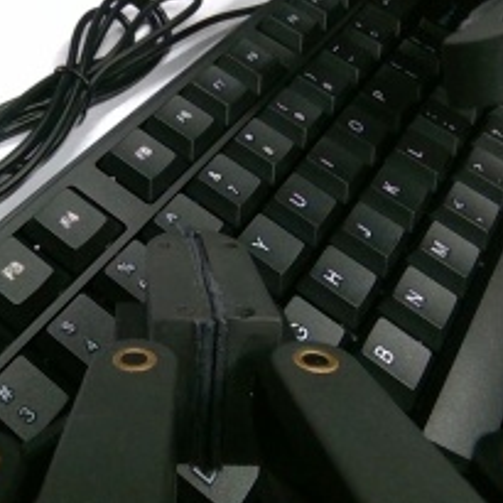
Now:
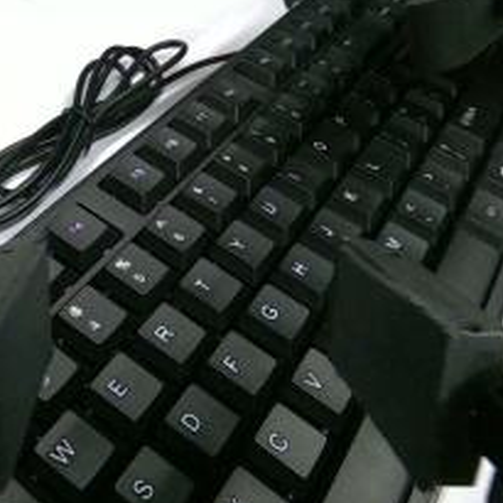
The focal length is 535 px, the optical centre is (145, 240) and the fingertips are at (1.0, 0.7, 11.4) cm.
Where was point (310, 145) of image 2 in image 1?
[344, 124]
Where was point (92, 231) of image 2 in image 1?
[88, 224]
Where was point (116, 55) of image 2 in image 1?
[119, 3]
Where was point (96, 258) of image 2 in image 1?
[93, 258]
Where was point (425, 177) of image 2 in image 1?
[475, 168]
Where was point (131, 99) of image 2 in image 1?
[135, 58]
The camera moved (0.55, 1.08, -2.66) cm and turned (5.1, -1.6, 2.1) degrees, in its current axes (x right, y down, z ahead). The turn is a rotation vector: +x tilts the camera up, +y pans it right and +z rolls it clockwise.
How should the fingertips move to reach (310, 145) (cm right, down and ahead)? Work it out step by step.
Match in image 1: (344, 124)
Lens distortion: small
With the camera's turn undone = (344, 124) rotated by (-5.1, 1.6, -2.1) degrees = (354, 165)
Disparity in x = 354 - 310 = 44 px
Pixels from centre = 354 - 145 = 209 px
Depth = (focal length * move right - pixels from centre * move ahead) / disparity = (535 * 0.55 - 209 * (-2.66)) / 44 = (294.25 - (-555.94)) / 44 = 850.19 / 44 = 19.3 cm
Right of the camera = (x - centre x) * depth / focal length = (310 - 145) * 19.3 / 535 = 6.0 cm
Down from the camera = (y - centre y) * depth / focal length = (145 - 240) * 19.3 / 535 = -3.4 cm
Offset = (right, down, depth) - fingertips = (6.0, -3.4, 19.3) - (1.0, 0.7, 11.4) = (5.0, -4.1, 7.9) cm
If I closed now, would that point be between the fingertips? no
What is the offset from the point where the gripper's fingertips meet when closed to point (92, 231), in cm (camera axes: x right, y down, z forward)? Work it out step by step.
Match in image 1: (88, 224)
Lens distortion: small
With the camera's turn undone = (88, 224) rotated by (-5.1, 1.6, -2.1) degrees = (103, 273)
Disparity in y = 273 - 231 = 42 px
Pixels from centre = 273 - 240 = 33 px
Depth = (focal length * move down - pixels from centre * move ahead) / disparity = (535 * 1.08 - 33 * (-2.66)) / 42 = (577.8 - (-87.78)) / 42 = 665.58 / 42 = 15.8 cm
Right of the camera = (x - centre x) * depth / focal length = (92 - 145) * 15.8 / 535 = -1.6 cm
Down from the camera = (y - centre y) * depth / focal length = (231 - 240) * 15.8 / 535 = -0.3 cm
Offset = (right, down, depth) - fingertips = (-1.6, -0.3, 15.8) - (1.0, 0.7, 11.4) = (-2.6, -1.0, 4.4) cm
If I closed now, would that point be between the fingertips? no
